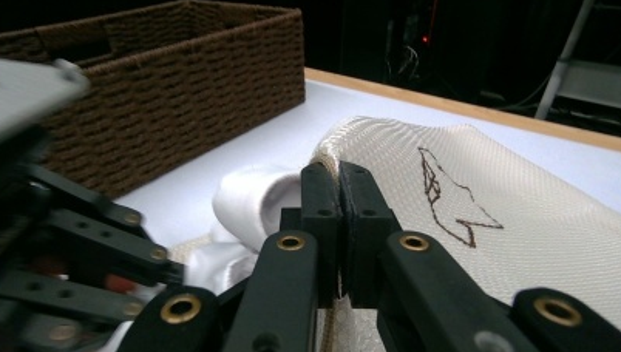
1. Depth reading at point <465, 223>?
approx. 23.9 cm
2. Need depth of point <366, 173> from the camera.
approx. 10.9 cm
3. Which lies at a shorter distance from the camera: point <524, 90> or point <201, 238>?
point <201, 238>
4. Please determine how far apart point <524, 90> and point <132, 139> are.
approx. 166.9 cm
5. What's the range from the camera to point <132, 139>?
approx. 31.0 cm
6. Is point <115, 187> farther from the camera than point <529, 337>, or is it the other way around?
point <115, 187>
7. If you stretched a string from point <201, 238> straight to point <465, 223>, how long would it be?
approx. 20.1 cm
